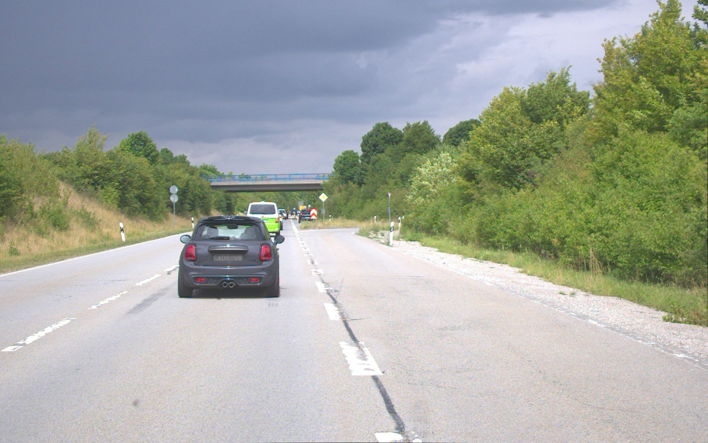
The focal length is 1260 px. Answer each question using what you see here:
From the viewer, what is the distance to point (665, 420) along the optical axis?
30.4 feet

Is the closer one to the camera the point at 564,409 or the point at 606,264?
the point at 564,409

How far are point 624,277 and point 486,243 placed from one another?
2461 centimetres

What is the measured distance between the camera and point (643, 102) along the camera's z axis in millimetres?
39039

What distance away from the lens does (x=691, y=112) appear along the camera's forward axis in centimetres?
3167

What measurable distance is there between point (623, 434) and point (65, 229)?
54.5 m

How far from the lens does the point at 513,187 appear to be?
55080 mm

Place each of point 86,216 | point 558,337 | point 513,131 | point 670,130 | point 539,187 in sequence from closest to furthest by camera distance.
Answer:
point 558,337, point 670,130, point 539,187, point 513,131, point 86,216

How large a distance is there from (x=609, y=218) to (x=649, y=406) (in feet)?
74.2

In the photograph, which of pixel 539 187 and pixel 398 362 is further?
pixel 539 187

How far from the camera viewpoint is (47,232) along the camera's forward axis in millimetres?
55546

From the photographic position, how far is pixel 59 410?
9.76 metres

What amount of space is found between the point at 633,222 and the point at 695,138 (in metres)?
3.75

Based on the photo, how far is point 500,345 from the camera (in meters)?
14.4

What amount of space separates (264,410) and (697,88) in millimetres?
28329

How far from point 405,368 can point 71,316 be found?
7.66 meters

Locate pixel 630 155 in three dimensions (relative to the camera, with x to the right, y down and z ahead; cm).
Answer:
(739, -161, 3352)

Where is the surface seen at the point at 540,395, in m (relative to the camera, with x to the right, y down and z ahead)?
(1.56, 1.46, 10.46)

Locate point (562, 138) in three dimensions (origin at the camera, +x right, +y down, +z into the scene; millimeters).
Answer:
(9028, -3324, 54169)

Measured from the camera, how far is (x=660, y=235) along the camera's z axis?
2727 cm

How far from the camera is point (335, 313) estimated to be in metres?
19.0

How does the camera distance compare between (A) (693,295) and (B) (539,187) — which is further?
(B) (539,187)

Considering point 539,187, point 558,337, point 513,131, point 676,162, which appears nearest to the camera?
point 558,337
